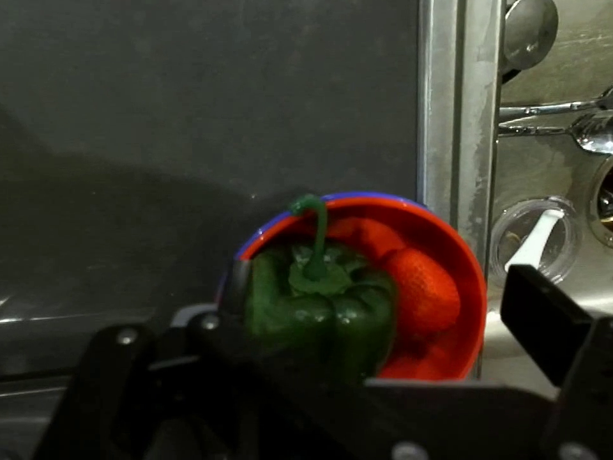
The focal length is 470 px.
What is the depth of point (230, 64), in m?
0.237
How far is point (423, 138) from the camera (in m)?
0.258
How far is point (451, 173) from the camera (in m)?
0.263
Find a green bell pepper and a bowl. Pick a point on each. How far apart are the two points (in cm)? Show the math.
Green bell pepper: at (321, 301), depth ~ 19.4 cm
Bowl: at (443, 363), depth ~ 24.6 cm
Offset in the image plane ~ 7.8 cm
Depth offset = 24.6 - 19.4 = 5.2 cm
Distance = sqrt(offset in the image plane**2 + depth offset**2) = sqrt(7.8**2 + 5.2**2) = 9.4 cm
